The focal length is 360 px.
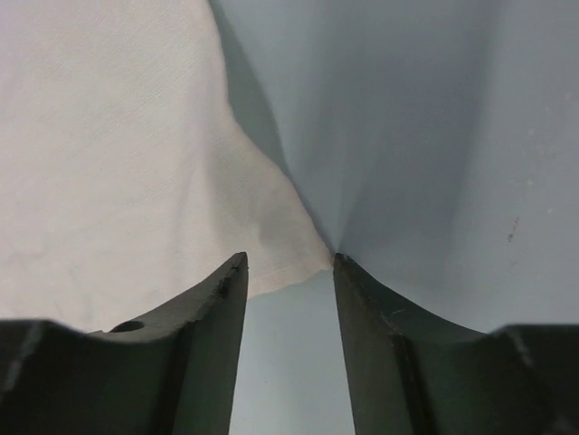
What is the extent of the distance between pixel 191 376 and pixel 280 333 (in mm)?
127

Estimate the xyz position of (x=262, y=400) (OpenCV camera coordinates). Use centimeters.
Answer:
(-1.9, 11.2, 21.9)

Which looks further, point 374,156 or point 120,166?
point 120,166

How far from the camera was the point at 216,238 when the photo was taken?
7.07 inches

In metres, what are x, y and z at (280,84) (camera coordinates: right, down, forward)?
(-0.005, -0.051, 0.134)

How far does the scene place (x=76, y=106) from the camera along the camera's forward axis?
7.23 inches

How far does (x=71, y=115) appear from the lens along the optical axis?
18.8cm

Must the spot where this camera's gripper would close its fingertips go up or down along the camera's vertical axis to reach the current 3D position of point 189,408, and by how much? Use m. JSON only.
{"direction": "down", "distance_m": 0.021}

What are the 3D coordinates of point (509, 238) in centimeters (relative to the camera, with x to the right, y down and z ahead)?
(7.6, 0.7, 12.3)

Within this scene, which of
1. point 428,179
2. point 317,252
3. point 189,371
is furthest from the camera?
point 317,252

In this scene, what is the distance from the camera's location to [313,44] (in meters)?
0.124

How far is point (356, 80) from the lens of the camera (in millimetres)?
123

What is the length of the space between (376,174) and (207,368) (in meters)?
0.090

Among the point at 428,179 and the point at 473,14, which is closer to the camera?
the point at 473,14

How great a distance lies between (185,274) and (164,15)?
0.128 m

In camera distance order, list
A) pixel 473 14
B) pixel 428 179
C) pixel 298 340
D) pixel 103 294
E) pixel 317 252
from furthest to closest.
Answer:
pixel 103 294 → pixel 298 340 → pixel 317 252 → pixel 428 179 → pixel 473 14

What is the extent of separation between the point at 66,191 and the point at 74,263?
0.057 m

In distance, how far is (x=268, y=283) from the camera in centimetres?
17.7

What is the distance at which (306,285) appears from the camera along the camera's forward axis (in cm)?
16.9

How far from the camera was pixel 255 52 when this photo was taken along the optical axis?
13.3 centimetres

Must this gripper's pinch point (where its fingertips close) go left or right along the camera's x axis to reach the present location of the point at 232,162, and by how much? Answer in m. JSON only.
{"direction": "left", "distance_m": 0.026}

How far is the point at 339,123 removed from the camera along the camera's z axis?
131 mm

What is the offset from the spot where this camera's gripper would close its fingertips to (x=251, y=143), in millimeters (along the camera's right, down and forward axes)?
(-17, -49, 0)

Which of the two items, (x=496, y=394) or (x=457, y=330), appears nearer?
(x=496, y=394)

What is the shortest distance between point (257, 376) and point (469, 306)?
131mm

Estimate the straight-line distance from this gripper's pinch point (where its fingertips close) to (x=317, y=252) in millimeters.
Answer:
15

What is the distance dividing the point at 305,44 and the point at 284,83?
1.6cm
